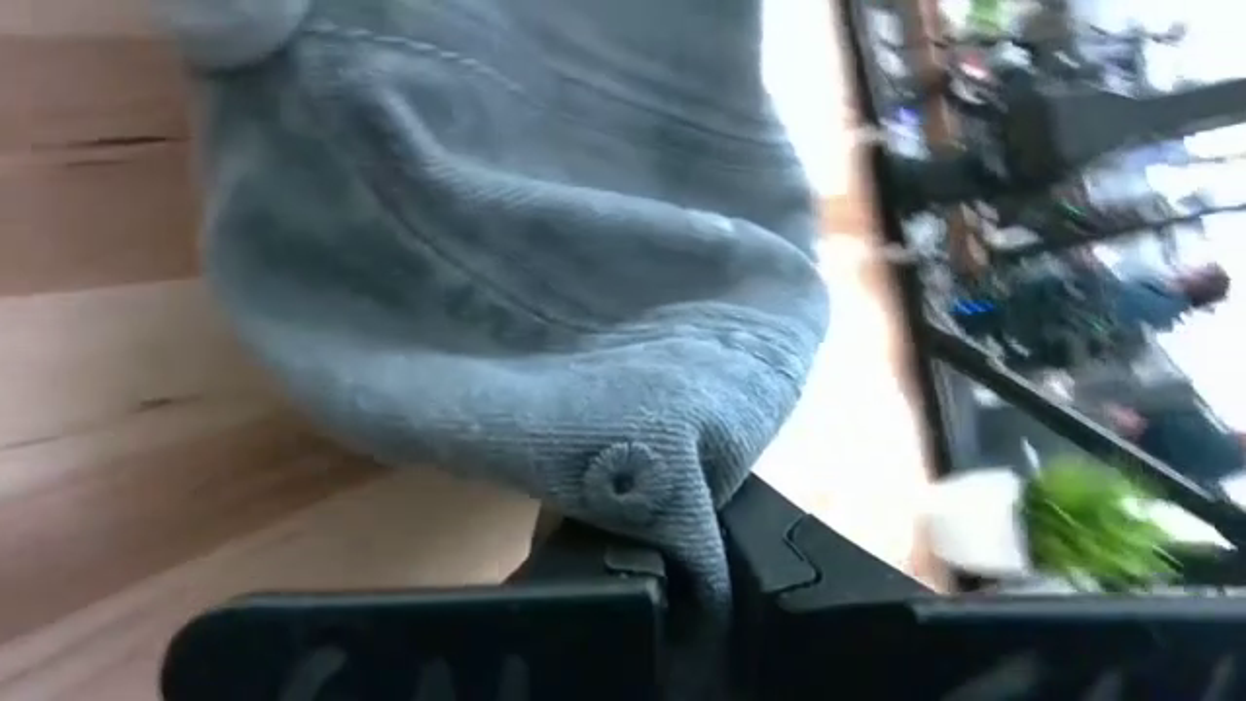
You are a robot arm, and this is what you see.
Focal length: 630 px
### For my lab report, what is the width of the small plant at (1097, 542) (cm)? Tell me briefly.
A gripper closing on the small plant at (1097, 542) needs an opening of about 11.9 cm.

